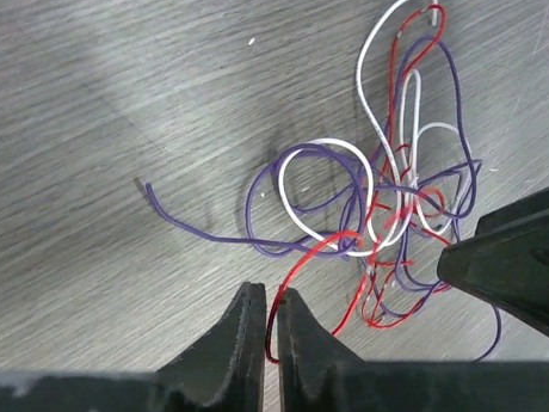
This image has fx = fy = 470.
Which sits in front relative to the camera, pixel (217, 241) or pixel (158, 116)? Pixel (158, 116)
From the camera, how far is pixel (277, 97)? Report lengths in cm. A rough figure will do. Around 18 cm
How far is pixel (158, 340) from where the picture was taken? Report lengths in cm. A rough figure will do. Around 18 cm
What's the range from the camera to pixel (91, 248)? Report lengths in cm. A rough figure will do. Around 16 cm
